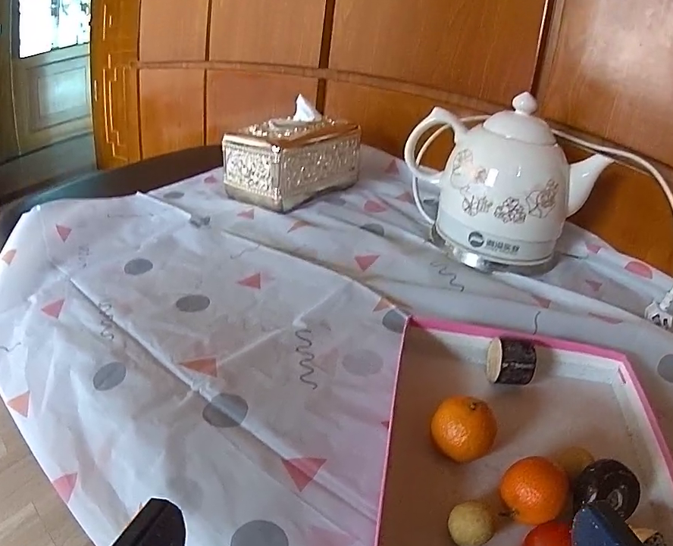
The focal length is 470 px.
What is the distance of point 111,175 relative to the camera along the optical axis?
0.73 meters

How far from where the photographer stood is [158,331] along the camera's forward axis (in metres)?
0.36

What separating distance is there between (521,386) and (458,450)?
105 millimetres

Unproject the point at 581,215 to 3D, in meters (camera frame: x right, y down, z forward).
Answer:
(0.319, -0.089, 0.555)

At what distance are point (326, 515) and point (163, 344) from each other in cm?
19.4

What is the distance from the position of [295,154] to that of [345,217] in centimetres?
10.3

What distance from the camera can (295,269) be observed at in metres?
0.45

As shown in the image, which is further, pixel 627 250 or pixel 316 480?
pixel 627 250

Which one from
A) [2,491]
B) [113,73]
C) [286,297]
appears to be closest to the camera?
[286,297]

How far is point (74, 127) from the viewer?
3467mm

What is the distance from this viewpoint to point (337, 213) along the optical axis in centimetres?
59.2

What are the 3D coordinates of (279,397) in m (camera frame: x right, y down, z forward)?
(-0.039, 0.083, 0.303)

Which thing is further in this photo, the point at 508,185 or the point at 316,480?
the point at 508,185

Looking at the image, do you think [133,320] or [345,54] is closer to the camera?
[133,320]

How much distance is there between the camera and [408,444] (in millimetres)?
267

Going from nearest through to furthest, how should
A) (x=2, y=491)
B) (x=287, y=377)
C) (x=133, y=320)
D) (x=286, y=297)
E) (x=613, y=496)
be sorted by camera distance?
(x=613, y=496)
(x=287, y=377)
(x=133, y=320)
(x=286, y=297)
(x=2, y=491)

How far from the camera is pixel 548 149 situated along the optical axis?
0.45 metres

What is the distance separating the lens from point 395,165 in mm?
722

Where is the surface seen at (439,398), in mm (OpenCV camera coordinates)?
(70, 85, 305)

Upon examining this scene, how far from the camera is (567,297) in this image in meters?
0.42

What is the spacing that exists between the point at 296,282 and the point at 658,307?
1.232 feet

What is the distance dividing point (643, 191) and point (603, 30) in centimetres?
21.3

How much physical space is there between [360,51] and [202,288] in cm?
50.5
